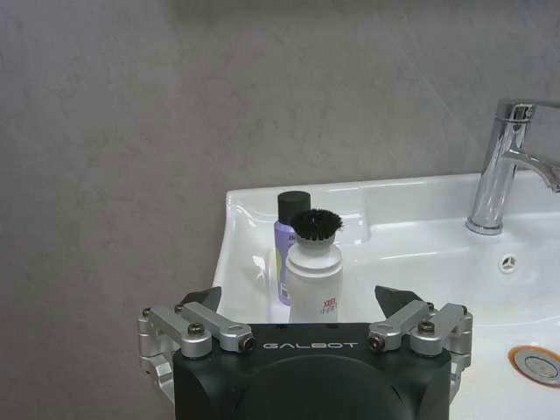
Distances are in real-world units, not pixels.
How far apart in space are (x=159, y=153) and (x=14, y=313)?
403mm

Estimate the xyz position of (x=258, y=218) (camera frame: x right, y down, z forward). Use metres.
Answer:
(-0.033, 0.005, 0.509)

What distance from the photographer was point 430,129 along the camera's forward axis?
0.532 m

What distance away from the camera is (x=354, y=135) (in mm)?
526

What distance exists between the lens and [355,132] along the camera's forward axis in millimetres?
525

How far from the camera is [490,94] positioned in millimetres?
517

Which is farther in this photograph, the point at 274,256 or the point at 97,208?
the point at 97,208

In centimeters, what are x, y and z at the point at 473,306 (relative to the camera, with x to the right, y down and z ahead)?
(27.6, 13.2, 48.7)

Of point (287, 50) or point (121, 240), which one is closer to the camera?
point (287, 50)

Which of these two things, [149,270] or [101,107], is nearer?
[101,107]

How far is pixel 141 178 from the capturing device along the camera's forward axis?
52.8cm

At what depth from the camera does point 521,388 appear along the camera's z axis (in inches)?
16.41

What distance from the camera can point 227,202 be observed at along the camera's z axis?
515 millimetres

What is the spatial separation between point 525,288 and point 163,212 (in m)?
0.556

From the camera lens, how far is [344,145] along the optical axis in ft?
1.744

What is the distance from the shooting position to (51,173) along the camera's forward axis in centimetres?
51.4

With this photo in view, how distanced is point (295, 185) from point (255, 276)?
17.5cm

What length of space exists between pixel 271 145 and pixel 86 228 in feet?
1.077

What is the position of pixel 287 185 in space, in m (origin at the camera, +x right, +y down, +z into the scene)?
(0.011, -0.046, 0.549)

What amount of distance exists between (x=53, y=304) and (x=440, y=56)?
749mm

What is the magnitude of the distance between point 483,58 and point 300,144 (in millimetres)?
294
